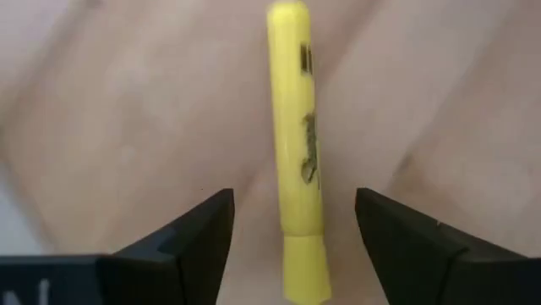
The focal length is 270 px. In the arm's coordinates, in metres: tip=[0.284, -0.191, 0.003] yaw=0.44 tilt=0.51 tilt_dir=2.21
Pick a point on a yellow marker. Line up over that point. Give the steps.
Yellow marker: pixel (307, 286)
Going straight down, the gripper lands at: (298, 203)
Gap right in the image ≈ 0.003 m
Gap up in the image ≈ -0.033 m
Image right, in the arm's axes = (cos(yaw), sin(yaw)) = (cos(0.44), sin(0.44)) = (0.905, 0.426)
Image up, in the arm's axes = (-sin(yaw), cos(yaw)) = (-0.426, 0.905)
Move = gap right × image right + gap up × image up = 0.003 × (0.905, 0.426) + (-0.033) × (-0.426, 0.905) = (0.017, -0.029) m
Target = tip + move = (0.284, -0.191) + (0.017, -0.029) = (0.301, -0.220) m
Distance to move = √(0.017² + (-0.029)²) = 0.034 m
Lined up before the move (within 0.02 m)? 0.034 ≥ 0.02, so no
